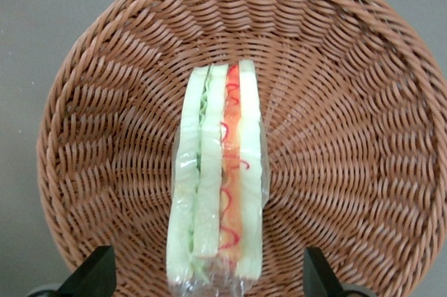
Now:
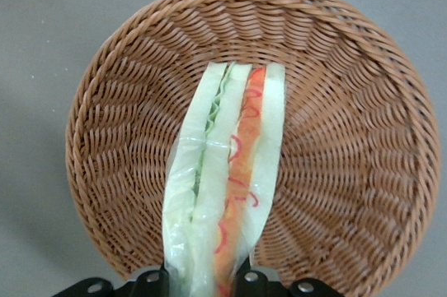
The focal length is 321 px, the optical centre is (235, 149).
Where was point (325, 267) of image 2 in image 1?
[344, 274]
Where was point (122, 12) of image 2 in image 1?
[94, 15]
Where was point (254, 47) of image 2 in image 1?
[243, 38]
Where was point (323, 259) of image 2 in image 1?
[341, 265]
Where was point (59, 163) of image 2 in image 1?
[30, 191]
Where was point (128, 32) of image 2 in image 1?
[104, 26]
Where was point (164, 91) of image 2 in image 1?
[148, 95]
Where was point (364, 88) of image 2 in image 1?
[366, 69]
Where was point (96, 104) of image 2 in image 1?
[72, 114]
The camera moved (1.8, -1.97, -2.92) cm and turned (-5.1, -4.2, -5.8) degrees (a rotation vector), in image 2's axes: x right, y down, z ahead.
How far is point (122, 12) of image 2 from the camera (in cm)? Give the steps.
In image 1: (94, 15)
Lens distortion: small
Corrected for the turn = (94, 15) rotated by (5.1, 4.2, 5.8) degrees = (131, -28)
Disparity in y = -28 - 12 = -40 px
Pixels from centre = -28 - 149 = -177 px
Depth = (focal length · move down - pixels from centre · move ahead) / disparity = (321 · (-1.97) - (-177) · (-2.92)) / (-40) = (-632.37 - 516.84) / (-40) = -1149.21 / (-40) = 28.7 cm
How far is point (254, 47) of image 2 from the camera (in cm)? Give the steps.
In image 1: (243, 38)
Lens distortion: small
Corrected for the turn = (243, 38) rotated by (5.1, 4.2, 5.8) degrees = (280, 7)
Disparity in y = 7 - 47 = -40 px
Pixels from centre = 7 - 149 = -142 px
Depth = (focal length · move down - pixels from centre · move ahead) / disparity = (321 · (-1.97) - (-142) · (-2.92)) / (-40) = (-632.37 - 414.64) / (-40) = -1047.01 / (-40) = 26.2 cm
